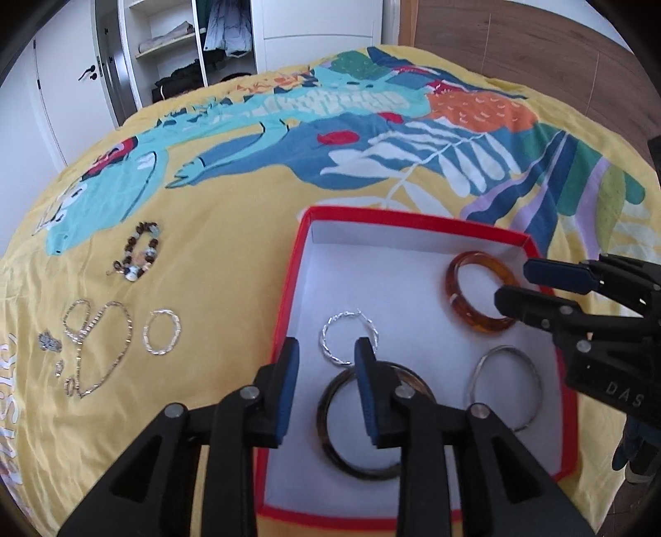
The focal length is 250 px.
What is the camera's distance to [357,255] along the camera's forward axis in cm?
20.7

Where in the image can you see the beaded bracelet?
[139, 256]

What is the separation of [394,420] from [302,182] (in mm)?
250

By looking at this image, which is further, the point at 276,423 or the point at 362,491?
the point at 362,491

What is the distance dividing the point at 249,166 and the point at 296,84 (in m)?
0.51

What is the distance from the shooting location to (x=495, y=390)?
13.9cm

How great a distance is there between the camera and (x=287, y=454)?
0.404ft

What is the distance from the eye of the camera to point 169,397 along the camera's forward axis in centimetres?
14.0

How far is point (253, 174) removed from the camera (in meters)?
0.27

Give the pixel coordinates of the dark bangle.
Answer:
(323, 420)

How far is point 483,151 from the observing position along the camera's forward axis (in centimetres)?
31.7

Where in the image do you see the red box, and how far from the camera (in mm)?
(289,289), 153 mm

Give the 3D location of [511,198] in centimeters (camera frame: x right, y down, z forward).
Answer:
(22.6, -9.8, 23.9)

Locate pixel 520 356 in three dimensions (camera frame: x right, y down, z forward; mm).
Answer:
(153, 62, 151)

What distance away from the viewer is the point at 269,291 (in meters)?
0.19

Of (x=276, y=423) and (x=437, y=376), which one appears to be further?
(x=437, y=376)

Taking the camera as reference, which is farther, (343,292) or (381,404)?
(343,292)

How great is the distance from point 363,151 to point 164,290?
282 millimetres

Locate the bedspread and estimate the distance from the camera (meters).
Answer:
(227, 256), 0.209 meters

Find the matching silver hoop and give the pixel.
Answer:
[162,338]

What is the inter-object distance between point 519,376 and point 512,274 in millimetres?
91

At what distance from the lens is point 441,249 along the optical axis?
204mm

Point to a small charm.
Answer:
[50,342]
